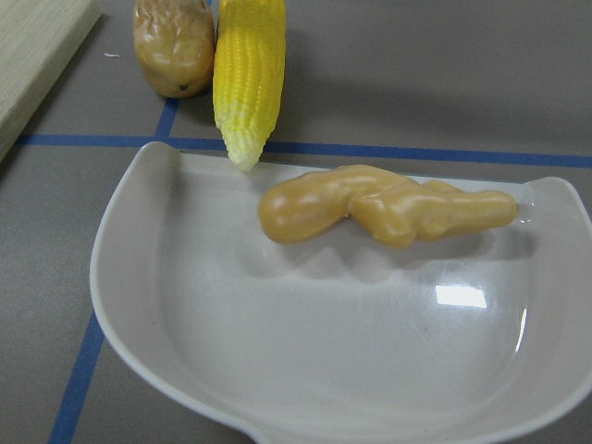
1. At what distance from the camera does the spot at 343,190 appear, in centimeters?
21.5
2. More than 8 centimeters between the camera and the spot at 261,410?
Yes
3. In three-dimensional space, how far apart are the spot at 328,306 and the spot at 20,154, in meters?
0.225
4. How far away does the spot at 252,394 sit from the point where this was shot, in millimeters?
195
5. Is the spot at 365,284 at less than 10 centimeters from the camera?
No
